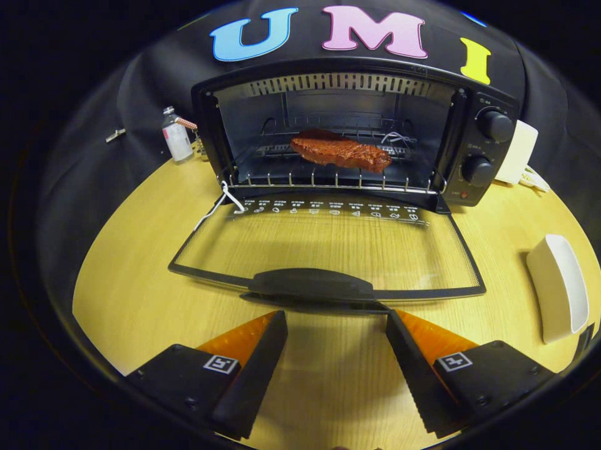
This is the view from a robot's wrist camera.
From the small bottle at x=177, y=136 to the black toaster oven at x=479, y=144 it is 543mm.
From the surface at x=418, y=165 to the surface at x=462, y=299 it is 188mm.
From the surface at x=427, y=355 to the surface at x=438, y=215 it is 172mm.
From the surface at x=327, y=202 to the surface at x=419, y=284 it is 135mm.
